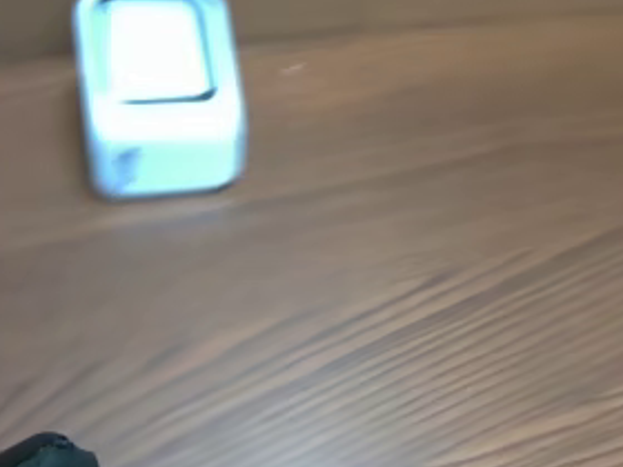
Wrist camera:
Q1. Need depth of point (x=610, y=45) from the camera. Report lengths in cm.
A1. The depth is 70.6 cm.

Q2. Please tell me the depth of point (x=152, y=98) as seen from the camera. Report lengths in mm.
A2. It's roughly 479 mm from the lens.

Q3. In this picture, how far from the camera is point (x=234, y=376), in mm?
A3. Roughly 449 mm.

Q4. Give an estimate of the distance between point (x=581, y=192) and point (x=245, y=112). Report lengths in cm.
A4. Roughly 28.1 cm.

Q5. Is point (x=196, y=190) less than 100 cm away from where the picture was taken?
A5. Yep

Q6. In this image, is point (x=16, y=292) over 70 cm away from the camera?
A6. Nope

